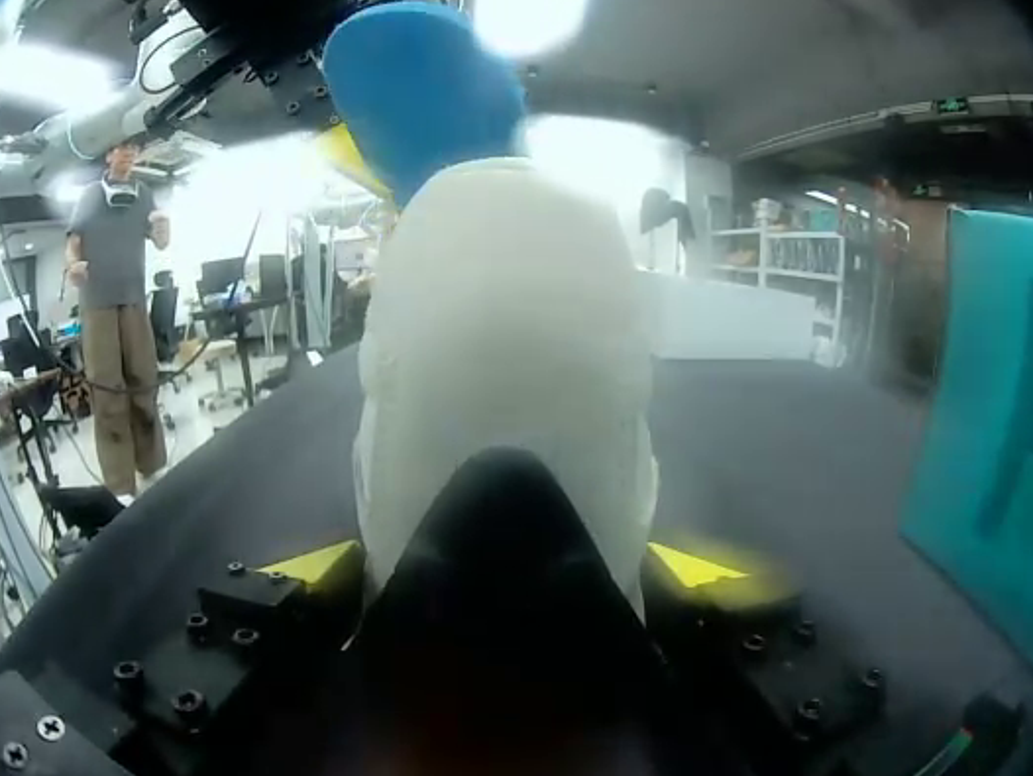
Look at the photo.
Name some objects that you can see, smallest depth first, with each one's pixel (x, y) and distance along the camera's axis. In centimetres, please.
desk: [238, 313]; 175.5 cm
computer monitor: [271, 268]; 199.4 cm
black office chair: [163, 299]; 269.4 cm
white metal shelf: [762, 274]; 352.9 cm

